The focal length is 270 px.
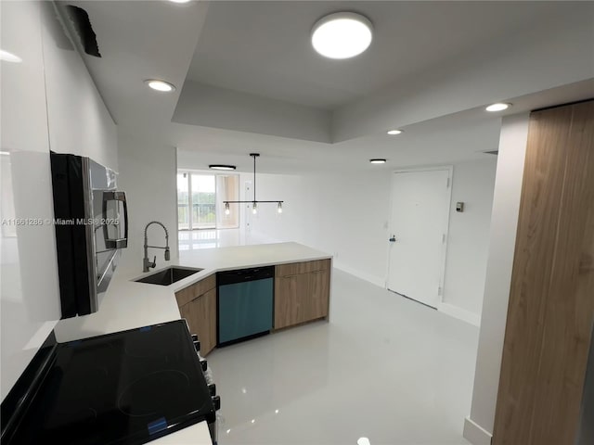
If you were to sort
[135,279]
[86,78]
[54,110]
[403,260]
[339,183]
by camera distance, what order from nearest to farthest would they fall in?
[54,110], [86,78], [135,279], [403,260], [339,183]

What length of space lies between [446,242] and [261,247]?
2.67 m

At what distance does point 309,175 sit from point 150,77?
5.64m

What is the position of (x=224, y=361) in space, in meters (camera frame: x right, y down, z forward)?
(-0.72, 1.38, 2.68)

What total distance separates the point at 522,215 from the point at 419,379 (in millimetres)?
1758

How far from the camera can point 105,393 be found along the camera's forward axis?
3.25ft

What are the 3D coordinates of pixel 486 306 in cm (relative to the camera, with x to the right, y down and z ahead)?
(125, 55, 178)

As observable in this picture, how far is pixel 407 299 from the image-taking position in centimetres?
441

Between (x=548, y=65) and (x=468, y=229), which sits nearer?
(x=548, y=65)

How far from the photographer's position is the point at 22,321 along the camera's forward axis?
572 mm

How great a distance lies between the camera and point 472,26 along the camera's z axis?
3.92 ft

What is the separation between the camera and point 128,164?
2756 mm

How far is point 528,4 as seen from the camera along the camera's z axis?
105 cm

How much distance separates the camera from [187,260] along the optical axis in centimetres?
291

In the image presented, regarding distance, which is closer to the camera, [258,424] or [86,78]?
[86,78]

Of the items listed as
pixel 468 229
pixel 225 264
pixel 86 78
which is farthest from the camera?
pixel 468 229

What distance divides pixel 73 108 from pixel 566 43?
6.22ft

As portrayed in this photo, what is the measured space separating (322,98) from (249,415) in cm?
249

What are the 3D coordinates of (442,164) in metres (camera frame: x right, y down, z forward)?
(2.09, -0.83, 3.89)

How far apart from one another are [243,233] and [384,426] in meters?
9.33

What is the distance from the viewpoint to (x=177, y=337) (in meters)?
1.39

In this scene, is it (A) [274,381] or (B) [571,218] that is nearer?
(B) [571,218]

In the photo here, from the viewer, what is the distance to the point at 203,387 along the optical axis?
105 centimetres
